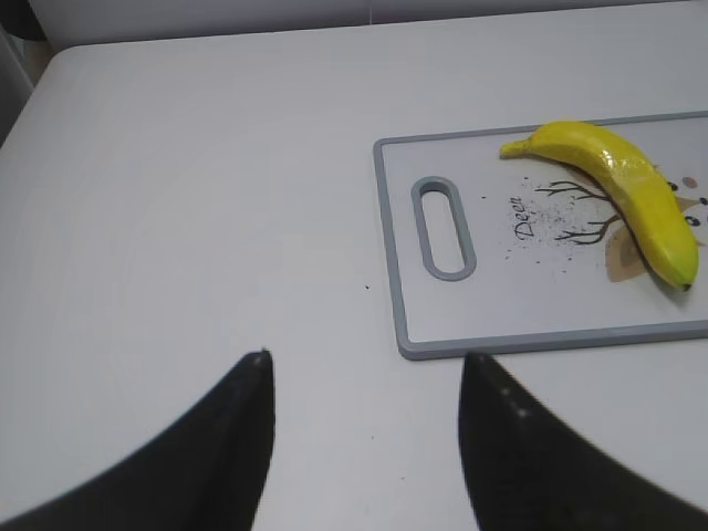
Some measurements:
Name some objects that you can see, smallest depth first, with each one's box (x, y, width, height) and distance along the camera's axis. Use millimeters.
1. white cutting board: [374, 113, 334, 247], 405 mm
2. yellow banana: [500, 122, 199, 168], 407 mm

